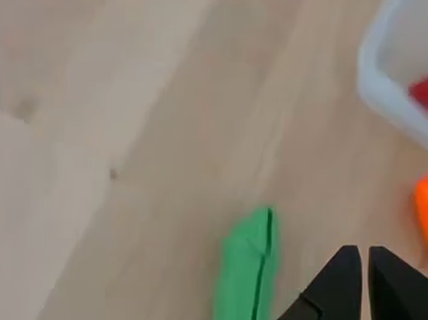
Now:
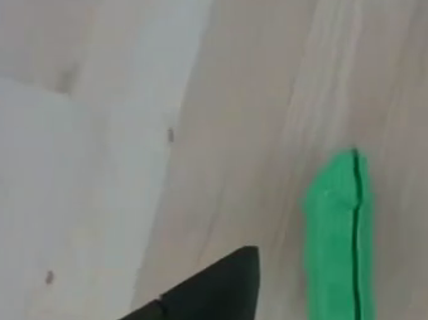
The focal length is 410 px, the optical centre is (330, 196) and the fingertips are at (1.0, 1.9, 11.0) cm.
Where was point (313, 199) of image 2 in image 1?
[231, 243]
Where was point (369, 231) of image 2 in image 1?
[272, 277]
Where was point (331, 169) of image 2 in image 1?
[249, 221]
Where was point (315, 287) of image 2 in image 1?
[219, 317]
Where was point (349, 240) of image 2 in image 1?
[254, 280]
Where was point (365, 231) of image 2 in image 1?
[269, 276]
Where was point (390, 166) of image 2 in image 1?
[298, 228]
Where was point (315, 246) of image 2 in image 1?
[224, 283]
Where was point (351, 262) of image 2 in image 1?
[253, 300]
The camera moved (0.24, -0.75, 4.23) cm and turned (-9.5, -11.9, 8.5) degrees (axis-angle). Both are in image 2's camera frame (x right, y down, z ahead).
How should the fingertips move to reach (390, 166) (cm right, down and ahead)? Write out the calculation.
Match in image 1: (298, 228)
Lens distortion: small
Corrected for the turn = (298, 228) rotated by (9.5, 11.9, -8.5) degrees = (383, 158)
Parallax in y = 158 − 166 = -8 px, too small to triangulate
Depth by eye ≈ 20.1 cm
Right of the camera = (x − centre x) × depth ÷ focal length = (390 − 330) × 20.1 ÷ 410 = 2.9 cm
Down from the camera = (y − centre y) × depth ÷ focal length = (166 − 196) × 20.1 ÷ 410 = -1.5 cm
Offset = (right, down, depth) − fingertips = (2.9, -1.5, 20.1) − (1.0, 1.9, 11.0) = (1.9, -3.4, 9.1) cm
If I closed now, would that point be between the fingertips? no
